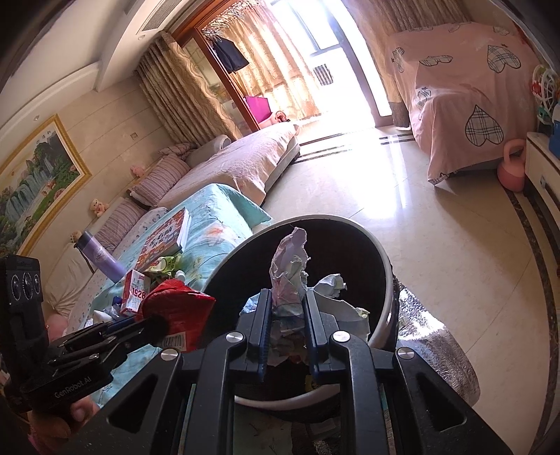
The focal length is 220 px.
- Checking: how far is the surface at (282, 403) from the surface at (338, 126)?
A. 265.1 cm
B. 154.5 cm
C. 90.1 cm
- A. 265.1 cm
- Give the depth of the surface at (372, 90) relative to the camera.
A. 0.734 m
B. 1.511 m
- B. 1.511 m
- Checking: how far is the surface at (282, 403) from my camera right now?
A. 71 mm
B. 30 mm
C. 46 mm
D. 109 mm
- D. 109 mm
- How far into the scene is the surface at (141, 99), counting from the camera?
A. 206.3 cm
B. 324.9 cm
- A. 206.3 cm
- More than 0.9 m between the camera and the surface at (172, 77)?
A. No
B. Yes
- B. Yes
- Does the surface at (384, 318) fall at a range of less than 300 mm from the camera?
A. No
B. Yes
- B. Yes
